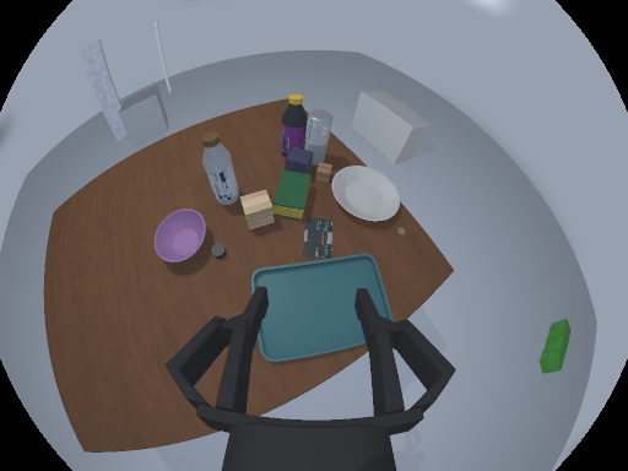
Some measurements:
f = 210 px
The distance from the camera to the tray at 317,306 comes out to 33.8 cm.
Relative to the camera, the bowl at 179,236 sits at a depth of 36.4 cm.
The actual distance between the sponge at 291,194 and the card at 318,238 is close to 10.0 cm.
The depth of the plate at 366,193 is 47.0 cm.
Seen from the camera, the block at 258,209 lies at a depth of 35.6 cm.
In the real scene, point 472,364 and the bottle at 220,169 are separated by 163.7 cm, point to point.
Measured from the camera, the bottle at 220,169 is 33.1 cm away.
